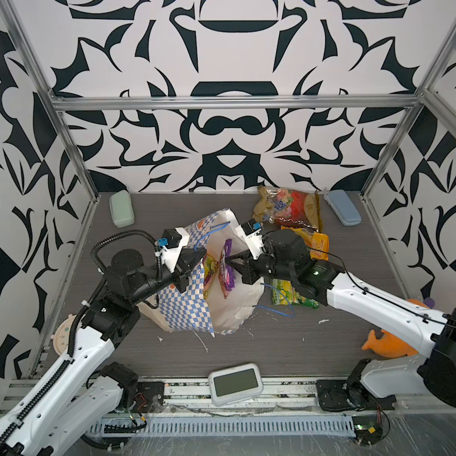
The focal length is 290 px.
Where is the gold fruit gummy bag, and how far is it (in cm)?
(273, 205), 114.2 cm
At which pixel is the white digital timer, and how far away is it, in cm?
(228, 386), 73.5 cm
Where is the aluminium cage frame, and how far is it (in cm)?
(415, 101), 93.8 cm
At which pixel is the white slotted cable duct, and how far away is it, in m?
(205, 425), 0.717 m
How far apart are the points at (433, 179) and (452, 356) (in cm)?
68.6
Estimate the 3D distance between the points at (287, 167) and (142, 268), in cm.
83.7
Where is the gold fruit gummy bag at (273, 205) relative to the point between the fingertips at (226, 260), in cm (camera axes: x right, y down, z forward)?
19.5, -16.9, 37.7
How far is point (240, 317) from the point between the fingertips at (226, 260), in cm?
15.2
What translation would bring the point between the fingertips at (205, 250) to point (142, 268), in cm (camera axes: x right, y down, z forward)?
-10.6, 1.6, -16.2
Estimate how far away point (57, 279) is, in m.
1.03
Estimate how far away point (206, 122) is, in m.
1.04
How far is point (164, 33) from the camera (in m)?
0.81
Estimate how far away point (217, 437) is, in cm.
70.0
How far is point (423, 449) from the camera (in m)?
0.68
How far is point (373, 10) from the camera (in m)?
0.77
